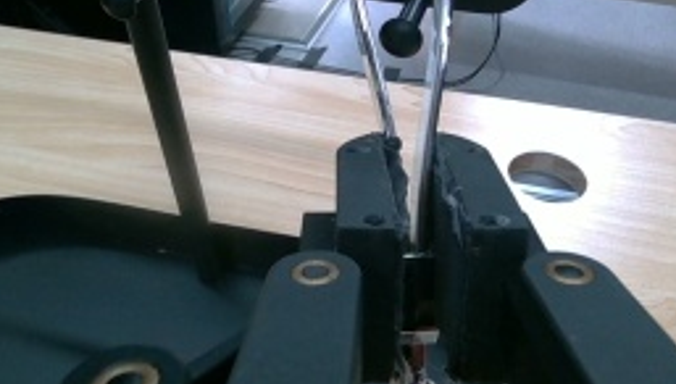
is the thin post at (174,130) closer than 10 cm to the camera
Answer yes or no. Answer: No
Tell me the distance between point (56,151) and the thin post at (174,130). [centimetres] Number only. Answer: 19.9
If I'm looking through this camera, how far away is point (56,151)? [centimetres] Number only. Answer: 38.6
Depth reading at point (67,290)? [centimetres] Number only. Answer: 29.7
Distance between point (253,14) and point (669,132) please
[centimetres] Number only. Answer: 174.0
depth from camera for point (585,6)
[centimetres] Number only. Answer: 207.3
how far away is point (253,14) from the camera in this shot
[centimetres] Number only. Answer: 195.3
Point (585,6) to point (293,96), how far? [centimetres] Number only. Answer: 200.5
